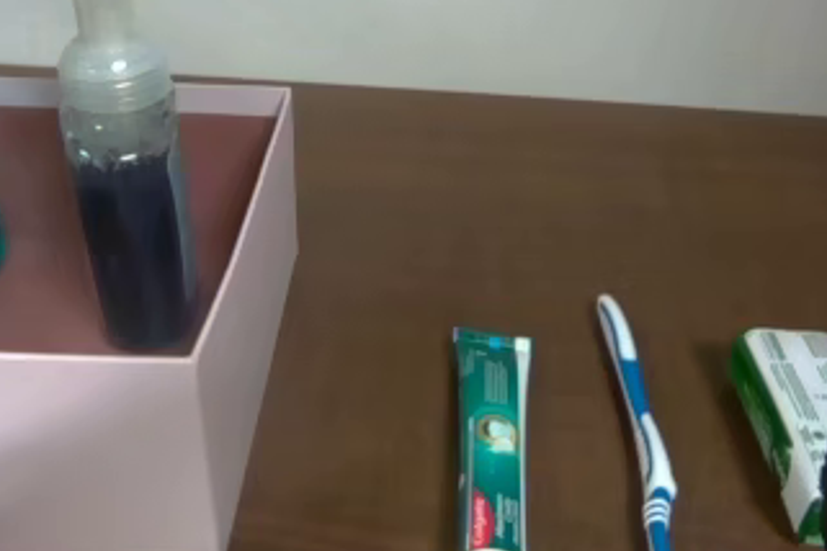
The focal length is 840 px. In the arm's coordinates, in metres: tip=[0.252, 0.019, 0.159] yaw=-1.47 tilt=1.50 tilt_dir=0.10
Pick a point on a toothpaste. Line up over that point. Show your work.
Toothpaste: at (493, 359)
Spot straight below the gripper: below the picture
Gap right in the picture ≈ 0.050 m
Gap up in the picture ≈ 0.207 m
Picture right, in the arm's axes = (cos(yaw), sin(yaw)) = (cos(-1.47), sin(-1.47)) = (0.101, -0.995)
Picture up, in the arm's axes = (-sin(yaw), cos(yaw)) = (0.995, 0.101)
Move = gap right × picture right + gap up × picture up = 0.050 × (0.101, -0.995) + 0.207 × (0.995, 0.101) = (0.211, -0.029) m
Goal = tip + move = (0.252, 0.019) + (0.211, -0.029) = (0.463, -0.010) m
Length of the move = √(0.211² + (-0.029)²) = 0.213 m
Lined up before the move (within 0.02 m)? 0.213 ≥ 0.02, so no
